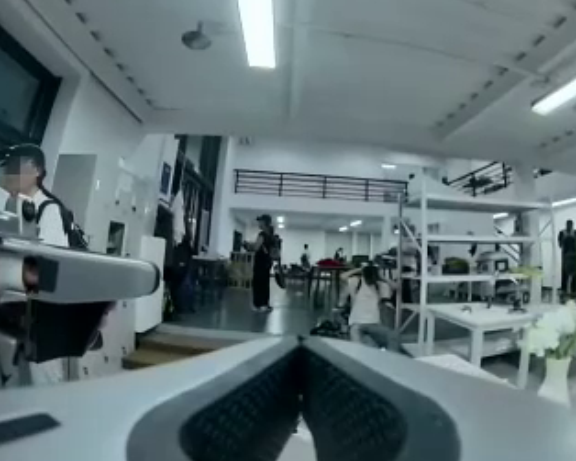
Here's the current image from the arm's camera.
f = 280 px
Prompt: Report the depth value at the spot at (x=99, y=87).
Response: Close to 223.3 centimeters.

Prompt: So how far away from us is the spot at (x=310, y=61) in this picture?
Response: 222.3 centimeters or so.

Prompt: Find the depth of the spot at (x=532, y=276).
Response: It's 254.1 centimeters away.

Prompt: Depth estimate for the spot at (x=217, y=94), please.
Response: About 282.9 centimeters.

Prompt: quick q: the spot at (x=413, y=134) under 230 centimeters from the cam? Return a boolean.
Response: false

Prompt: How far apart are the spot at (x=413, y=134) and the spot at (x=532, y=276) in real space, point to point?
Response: About 231.1 centimeters.

